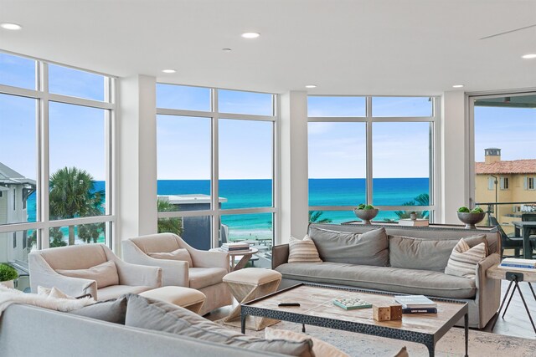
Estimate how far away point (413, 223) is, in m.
5.852
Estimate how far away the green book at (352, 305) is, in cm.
357.0
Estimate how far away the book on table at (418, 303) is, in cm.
345.7
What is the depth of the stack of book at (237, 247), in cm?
557.4
